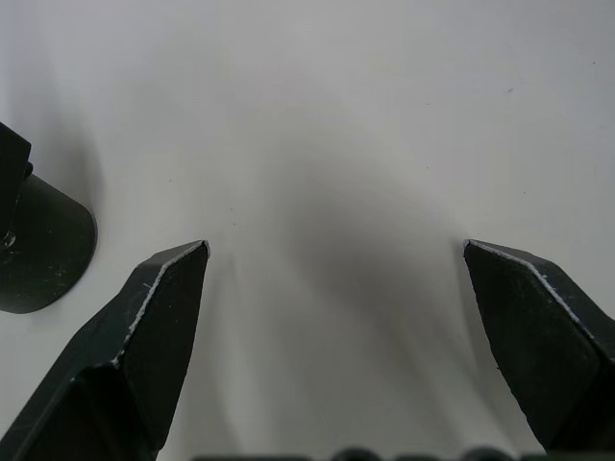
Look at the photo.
Relative to the camera, is the spot at (162, 292) farther off than the spot at (256, 314)? (yes/no)

no

The spot at (286, 397) or the spot at (154, 315), farther from camera?

The spot at (286, 397) is the more distant one.

Tell me if the spot at (390, 429) is nearer to the camera than 0.2 m. (yes/no)

yes

depth from camera for the spot at (443, 328)
I need it in m.

It's 0.098 m away.

